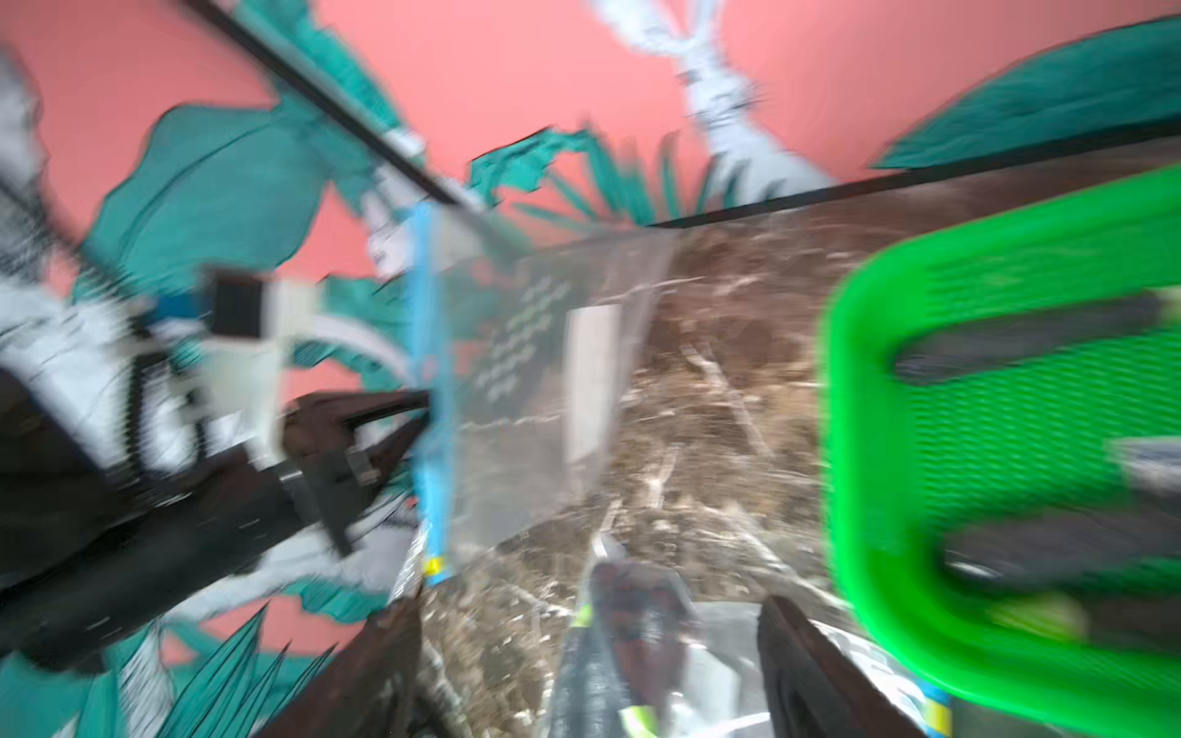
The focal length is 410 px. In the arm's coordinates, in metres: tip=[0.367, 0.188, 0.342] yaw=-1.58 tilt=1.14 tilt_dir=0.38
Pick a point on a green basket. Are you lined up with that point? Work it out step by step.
Green basket: at (990, 444)
Where the gripper would land, going straight down: (861, 637)
Gap right in the picture ≈ 0.118 m
Gap up in the picture ≈ 0.114 m
Picture right, in the arm's axes = (cos(yaw), sin(yaw)) = (cos(-1.58), sin(-1.58)) = (-0.009, -1.000)
Picture up, in the arm's axes = (-sin(yaw), cos(yaw)) = (1.000, -0.009)
Move = gap right × picture right + gap up × picture up = 0.118 × (-0.009, -1.000) + 0.114 × (1.000, -0.009) = (0.113, -0.119) m
Goal = tip + move = (0.367, 0.188) + (0.113, -0.119) = (0.480, 0.069) m
Length of the move = √(0.113² + (-0.119)²) = 0.164 m
Lined up (within 0.02 m)? 0.164 ≥ 0.02, so no
